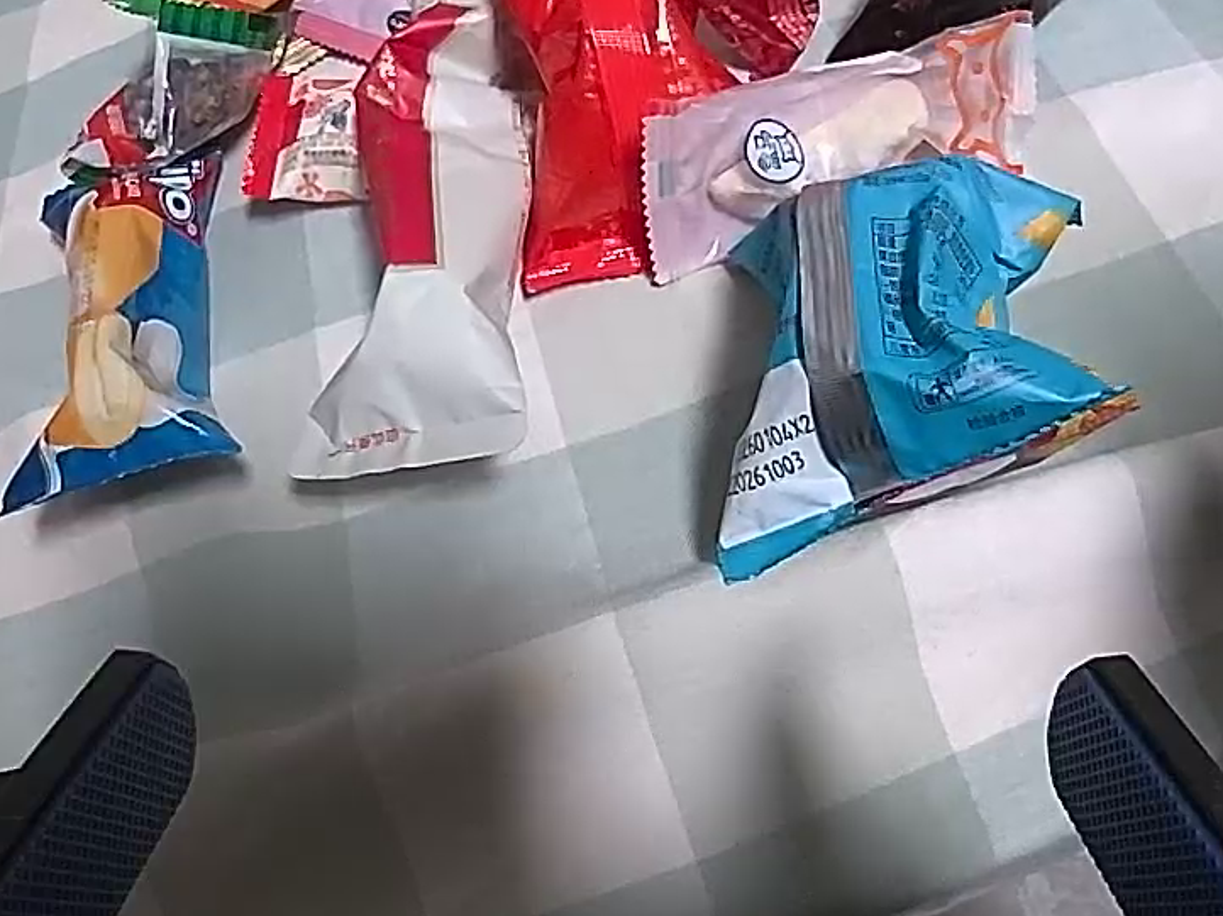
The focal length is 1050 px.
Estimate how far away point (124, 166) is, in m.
0.258
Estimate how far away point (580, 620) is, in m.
0.214
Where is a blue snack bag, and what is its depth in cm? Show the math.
Location: (900, 388)
Opposite edges: (819, 186), (941, 491)
Span in pixels = √((941 − 819)² + (491 − 186)²) = 328 px
Real span ≈ 6.1 cm
Distance from the camera = focal length × real span ÷ span in pixels = 1050 × 6.1 ÷ 328 = 19.5 cm
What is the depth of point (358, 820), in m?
0.189
